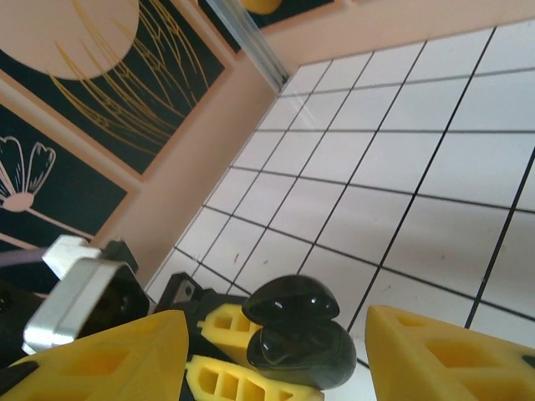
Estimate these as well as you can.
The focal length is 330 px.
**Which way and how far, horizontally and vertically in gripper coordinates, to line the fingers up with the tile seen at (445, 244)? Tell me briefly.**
You'd move 18.3 centimetres to the right and 11.8 centimetres down.

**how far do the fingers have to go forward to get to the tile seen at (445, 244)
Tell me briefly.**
About 22.0 centimetres, forward only.

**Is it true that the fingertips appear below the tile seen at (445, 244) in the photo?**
Yes.

